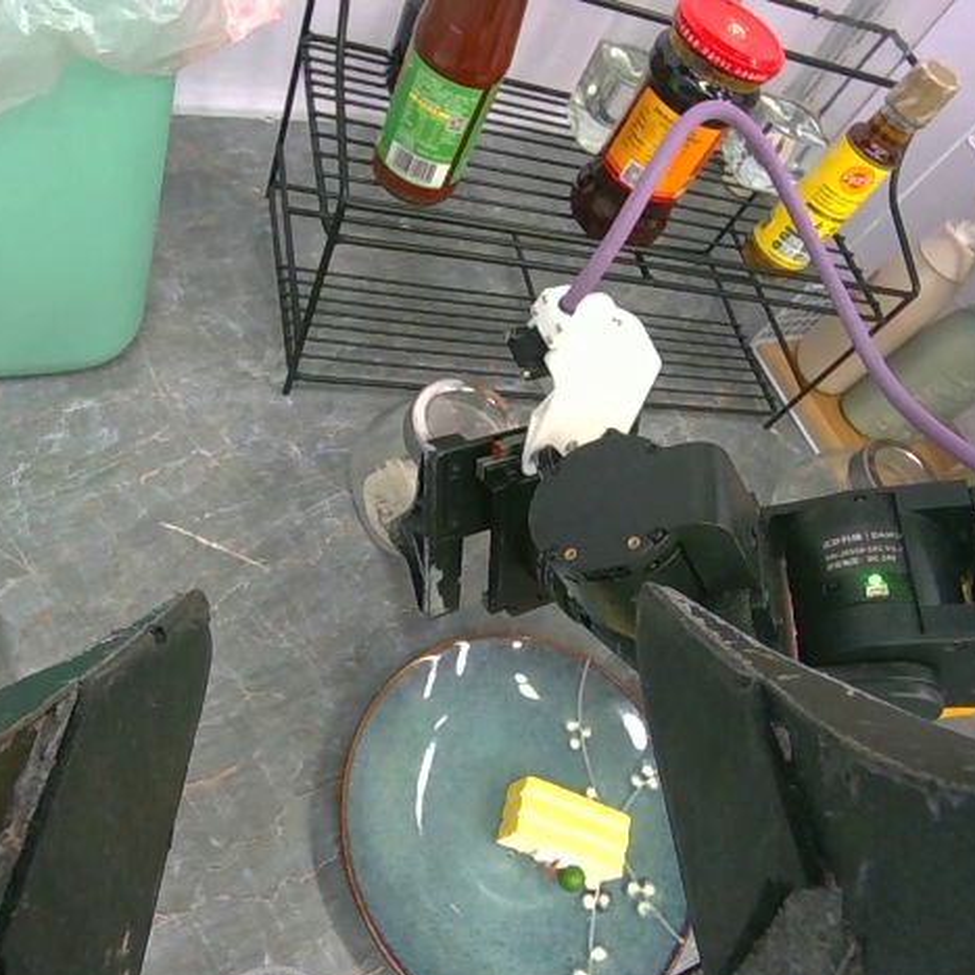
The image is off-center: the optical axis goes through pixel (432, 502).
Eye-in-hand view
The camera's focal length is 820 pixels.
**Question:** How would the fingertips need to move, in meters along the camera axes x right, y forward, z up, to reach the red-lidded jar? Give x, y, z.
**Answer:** [0.150, 0.269, 0.251]

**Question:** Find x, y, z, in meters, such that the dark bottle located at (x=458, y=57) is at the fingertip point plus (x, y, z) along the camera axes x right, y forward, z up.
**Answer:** [0.015, 0.258, 0.242]

